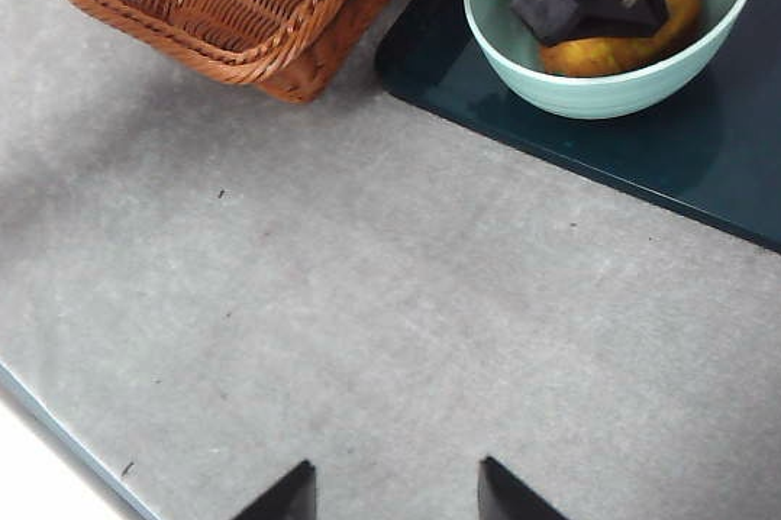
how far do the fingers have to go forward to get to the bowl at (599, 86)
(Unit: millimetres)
173mm
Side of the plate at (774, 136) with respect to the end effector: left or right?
Right
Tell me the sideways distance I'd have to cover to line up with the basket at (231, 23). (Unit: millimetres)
Left by 102mm
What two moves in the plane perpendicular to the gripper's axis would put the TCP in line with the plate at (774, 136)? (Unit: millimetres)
Right by 167mm; up by 44mm
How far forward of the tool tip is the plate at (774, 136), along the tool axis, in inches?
7.7in
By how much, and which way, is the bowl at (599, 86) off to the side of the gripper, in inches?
Right by 3.2in
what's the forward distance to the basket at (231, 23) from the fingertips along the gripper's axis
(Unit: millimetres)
345mm
